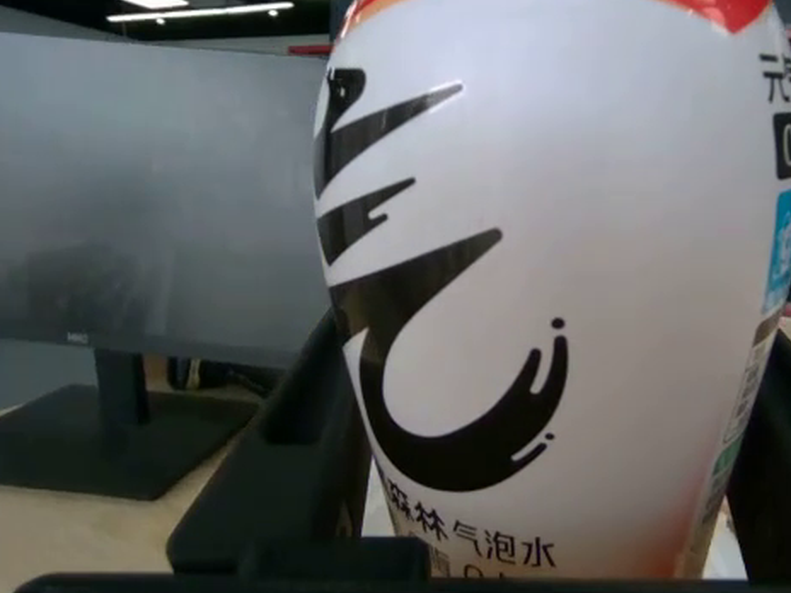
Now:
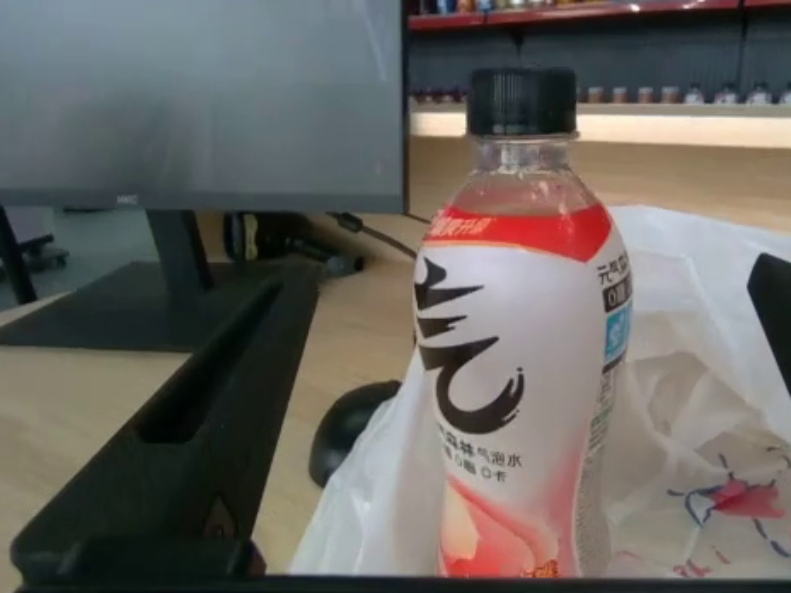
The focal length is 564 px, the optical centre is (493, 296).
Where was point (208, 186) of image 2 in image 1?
[162, 331]
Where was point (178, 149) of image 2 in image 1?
[138, 294]
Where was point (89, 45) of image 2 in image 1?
[73, 197]
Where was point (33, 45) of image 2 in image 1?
[20, 191]
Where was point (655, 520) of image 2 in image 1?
out of view
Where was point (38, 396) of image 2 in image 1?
out of view
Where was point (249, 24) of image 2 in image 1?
[225, 196]
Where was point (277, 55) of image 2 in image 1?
[245, 224]
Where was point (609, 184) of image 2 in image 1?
hidden
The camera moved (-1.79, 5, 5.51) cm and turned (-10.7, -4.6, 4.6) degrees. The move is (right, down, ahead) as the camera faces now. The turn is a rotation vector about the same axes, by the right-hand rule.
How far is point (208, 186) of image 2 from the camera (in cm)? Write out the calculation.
Match in image 1: (162, 331)
Lens distortion: small
Without the rotation = (162, 331) rotated by (10.7, 4.6, -4.6) degrees = (219, 250)
Disparity in y = 250 - 186 = 64 px
Pixels from centre = 250 - 296 = -46 px
Depth = (focal length * move down - pixels from centre * move ahead) / disparity = (564 * 5 - (-46) * 5.51) / 64 = (2820 - (-253.46)) / 64 = 3073.46 / 64 = 48.0 cm
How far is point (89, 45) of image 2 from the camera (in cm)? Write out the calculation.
Match in image 1: (73, 197)
Lens distortion: small
Without the rotation = (73, 197) rotated by (10.7, 4.6, -4.6) degrees = (112, 125)
Disparity in y = 125 - 45 = 80 px
Pixels from centre = 125 - 296 = -171 px
Depth = (focal length * move down - pixels from centre * move ahead) / disparity = (564 * 5 - (-171) * 5.51) / 80 = (2820 - (-942.21)) / 80 = 3762.21 / 80 = 47.0 cm
